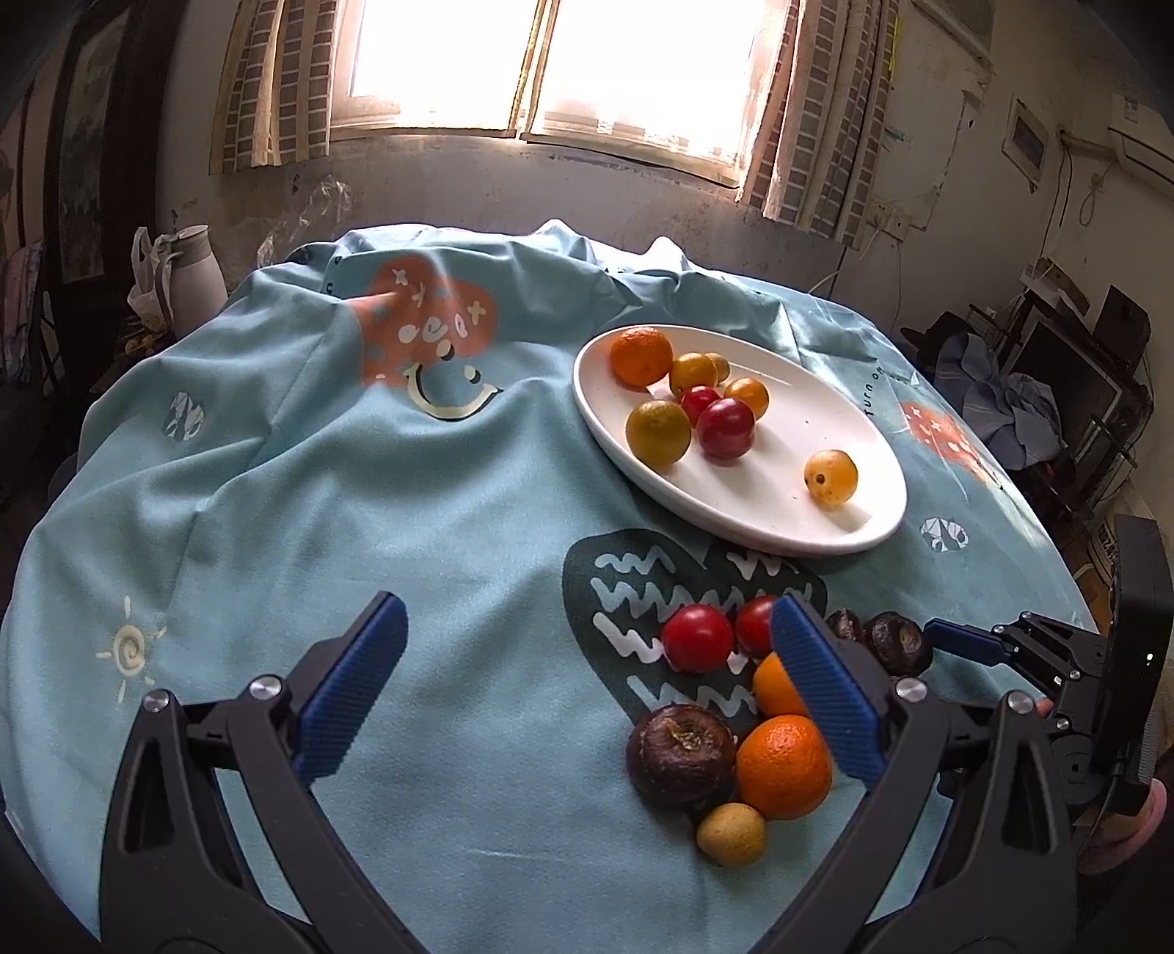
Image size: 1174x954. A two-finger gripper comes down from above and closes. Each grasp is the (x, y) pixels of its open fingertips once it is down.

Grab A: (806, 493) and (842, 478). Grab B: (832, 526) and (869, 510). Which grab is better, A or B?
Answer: A

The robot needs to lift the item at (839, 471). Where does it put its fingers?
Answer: [[800, 454], [852, 520]]

